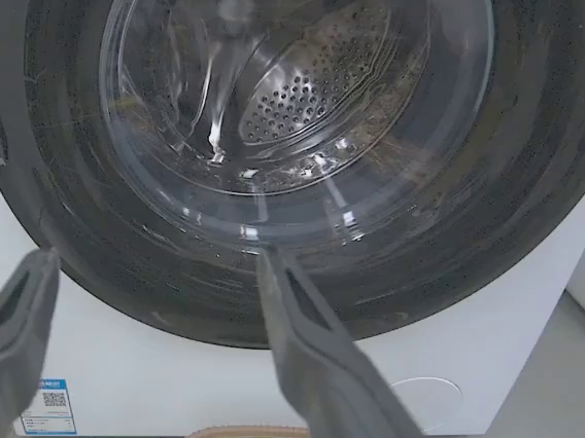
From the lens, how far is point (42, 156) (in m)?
0.37

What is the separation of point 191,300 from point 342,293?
0.451 ft

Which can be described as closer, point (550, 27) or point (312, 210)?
point (550, 27)

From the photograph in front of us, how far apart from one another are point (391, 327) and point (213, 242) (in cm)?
18.3

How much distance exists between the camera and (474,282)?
488 millimetres

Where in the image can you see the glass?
(308, 82)

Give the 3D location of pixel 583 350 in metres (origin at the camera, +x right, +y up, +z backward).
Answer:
(0.454, -0.211, -0.910)

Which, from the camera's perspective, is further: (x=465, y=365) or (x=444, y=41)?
(x=465, y=365)

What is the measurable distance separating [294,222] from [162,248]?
0.13 m

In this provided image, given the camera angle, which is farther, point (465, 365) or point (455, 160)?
point (465, 365)

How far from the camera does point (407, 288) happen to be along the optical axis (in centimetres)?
48.2

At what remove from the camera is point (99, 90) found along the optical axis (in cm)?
39.4

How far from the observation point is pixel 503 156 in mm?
443

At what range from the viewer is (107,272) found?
0.43 metres

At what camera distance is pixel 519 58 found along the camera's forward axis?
408 mm

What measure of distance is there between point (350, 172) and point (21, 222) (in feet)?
1.00

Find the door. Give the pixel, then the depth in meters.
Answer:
(544, 133), 0.431 meters

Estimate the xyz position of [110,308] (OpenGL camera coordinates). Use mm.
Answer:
(-185, -94, -493)

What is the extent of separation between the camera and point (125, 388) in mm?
559
